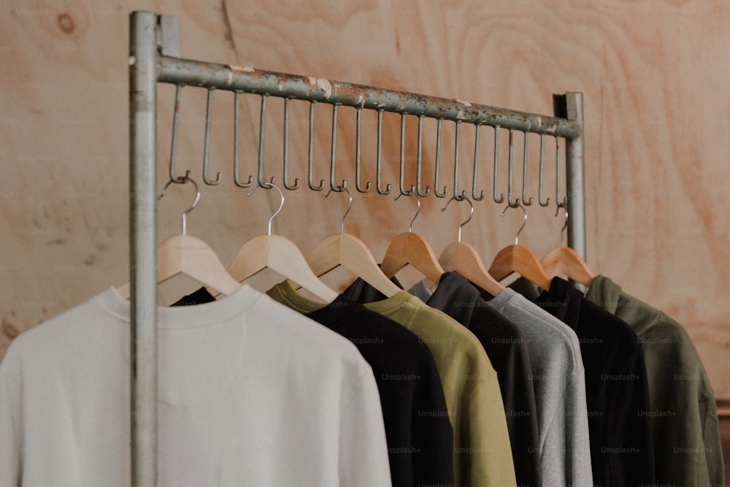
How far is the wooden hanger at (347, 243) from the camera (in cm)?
254.1
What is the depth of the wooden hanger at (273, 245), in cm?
243.0
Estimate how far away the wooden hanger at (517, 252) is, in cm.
274.2
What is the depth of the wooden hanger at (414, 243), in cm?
264.8
